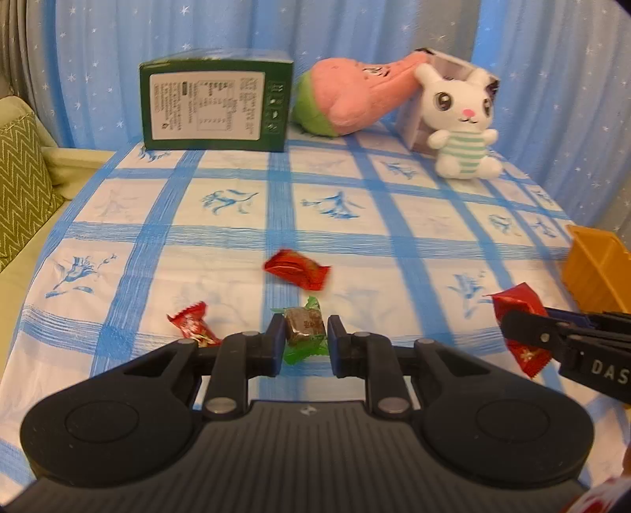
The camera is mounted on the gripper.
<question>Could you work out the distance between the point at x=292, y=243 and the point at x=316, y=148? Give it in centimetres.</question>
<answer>21.3 centimetres</answer>
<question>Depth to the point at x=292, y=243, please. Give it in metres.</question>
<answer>0.259 metres</answer>
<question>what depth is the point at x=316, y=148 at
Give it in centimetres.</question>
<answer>41.5 centimetres</answer>
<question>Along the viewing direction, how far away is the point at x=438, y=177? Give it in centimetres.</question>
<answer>41.3 centimetres</answer>
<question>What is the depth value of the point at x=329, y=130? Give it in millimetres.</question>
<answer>433 millimetres</answer>
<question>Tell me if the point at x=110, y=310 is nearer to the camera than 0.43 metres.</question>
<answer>yes</answer>
